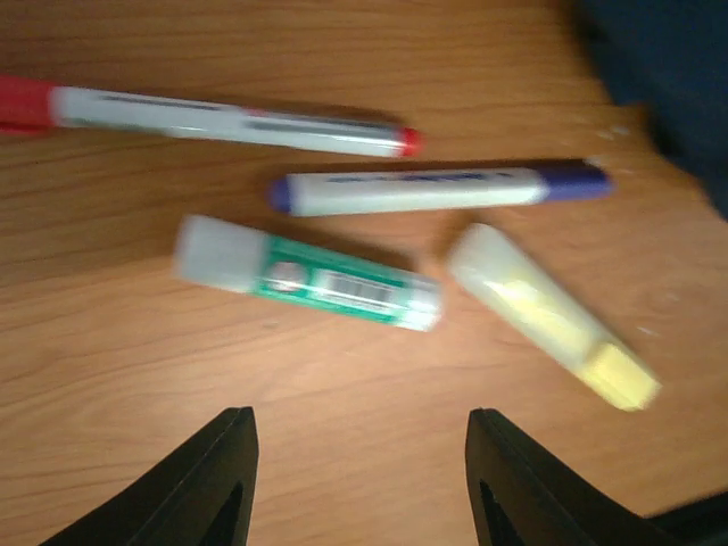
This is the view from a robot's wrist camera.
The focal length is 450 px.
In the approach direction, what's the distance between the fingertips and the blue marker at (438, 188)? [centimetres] Looks like 7.2 centimetres.
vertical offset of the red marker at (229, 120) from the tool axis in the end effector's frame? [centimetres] In the gripper frame, the vertical correction needed to align with the red marker at (229, 120) is 5.9 centimetres up.
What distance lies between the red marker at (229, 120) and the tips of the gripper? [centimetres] The fingertips are 9.0 centimetres from the red marker at (229, 120).
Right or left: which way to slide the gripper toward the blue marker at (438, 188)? Right, as far as I can tell.
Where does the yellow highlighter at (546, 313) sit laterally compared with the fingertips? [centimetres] About 6.9 centimetres right.
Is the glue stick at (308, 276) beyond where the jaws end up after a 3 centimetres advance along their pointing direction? yep
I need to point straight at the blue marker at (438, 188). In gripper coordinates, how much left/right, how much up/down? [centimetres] The alignment correction needed for the blue marker at (438, 188) in the gripper frame is 2.4 centimetres right and 3.6 centimetres up.
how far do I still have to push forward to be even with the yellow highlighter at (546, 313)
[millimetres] 73 millimetres or so.
